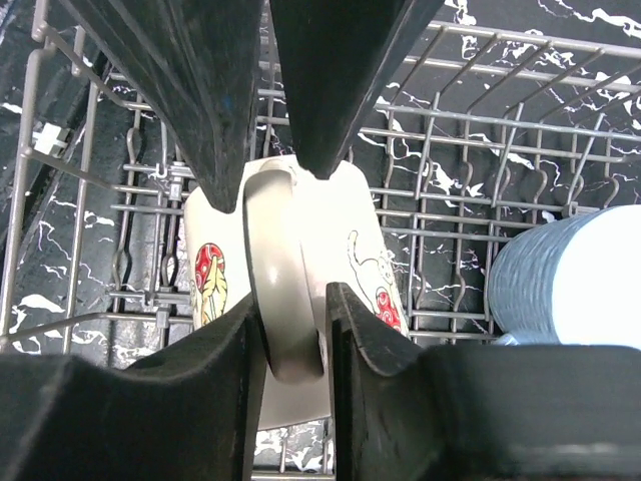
The z-distance from the camera to point (172, 221) is 10 inches.
Point (21, 60) and point (172, 221) sit about 6 inches from each other.
The vector from point (453, 264) to point (404, 124) has a length of 4 inches.
Seen from the camera, point (612, 324) lies at a depth of 8 inches.
Of point (259, 178) and point (163, 439), nearest the camera position is point (163, 439).
The depth of point (404, 124) is 11 inches.
The camera depth at point (21, 60) is 10 inches.
A straight line from point (163, 439) to point (612, 324) would be 9 inches long.
